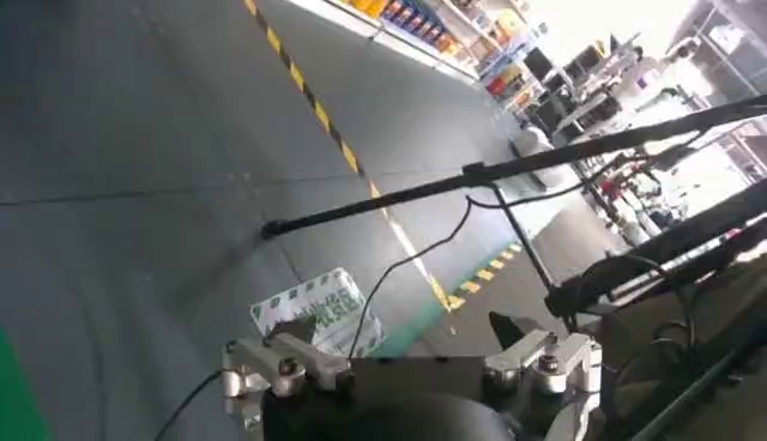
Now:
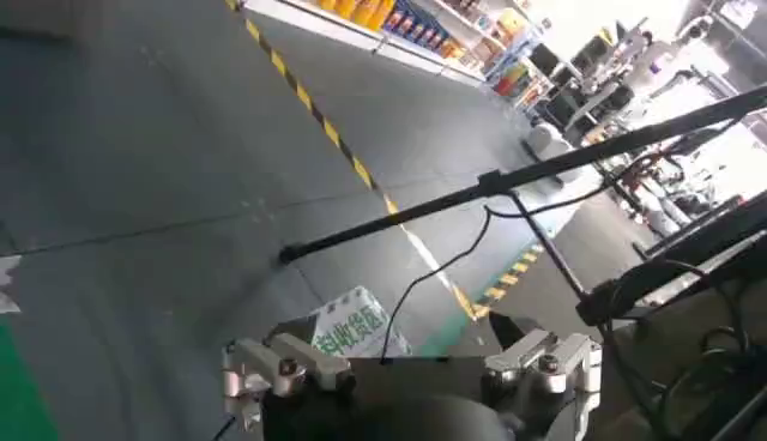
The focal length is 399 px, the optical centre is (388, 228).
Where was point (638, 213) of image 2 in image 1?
[614, 223]
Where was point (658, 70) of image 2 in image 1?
[645, 85]
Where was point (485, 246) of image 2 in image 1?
[465, 240]
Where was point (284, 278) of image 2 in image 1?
[265, 254]
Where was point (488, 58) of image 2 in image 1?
[483, 56]
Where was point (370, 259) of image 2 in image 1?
[350, 241]
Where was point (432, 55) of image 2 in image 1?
[428, 48]
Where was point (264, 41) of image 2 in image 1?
[260, 16]
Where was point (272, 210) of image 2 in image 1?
[257, 185]
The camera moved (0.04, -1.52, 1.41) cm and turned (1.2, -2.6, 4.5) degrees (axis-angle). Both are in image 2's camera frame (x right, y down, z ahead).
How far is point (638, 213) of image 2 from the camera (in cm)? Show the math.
Same point in image 1: (614, 223)
Lens distortion: small
Corrected for the turn = (614, 223) rotated by (-1.2, 2.6, -4.5) degrees = (638, 212)
Shift in y = 212 − 213 = -1 px, too small to triangulate
Depth by eye ≈ 512.2 cm
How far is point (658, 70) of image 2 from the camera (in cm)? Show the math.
Same point in image 1: (645, 85)
Lens distortion: small
Corrected for the turn = (645, 85) rotated by (-1.2, 2.6, -4.5) degrees = (657, 69)
Shift in x = 657 − 658 = -1 px, too small to triangulate
Depth by eye ≈ 289.0 cm
